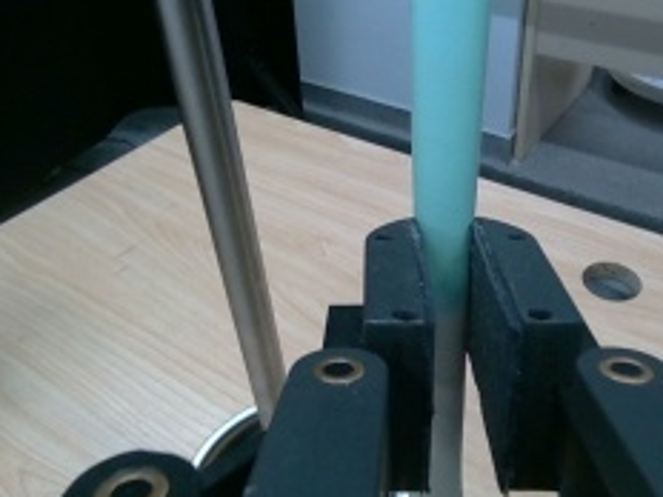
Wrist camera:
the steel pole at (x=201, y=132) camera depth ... 231 mm.
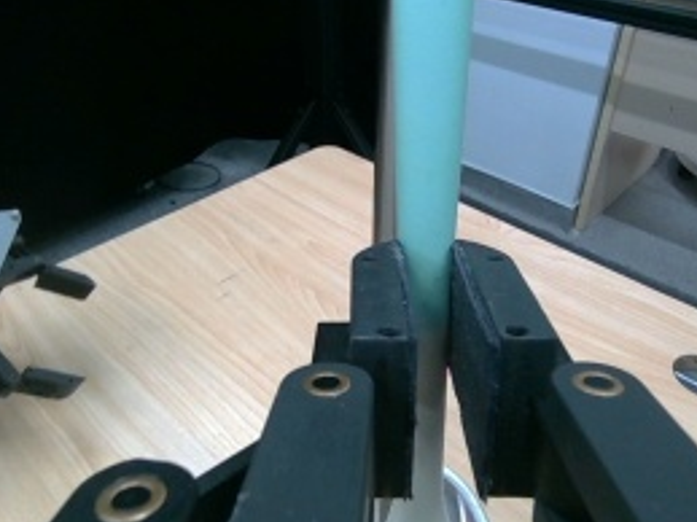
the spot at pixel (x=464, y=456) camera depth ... 429 mm.
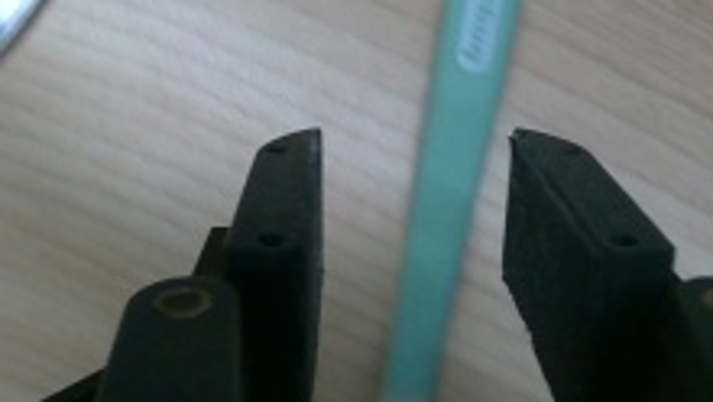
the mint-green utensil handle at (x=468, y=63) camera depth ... 144 mm.
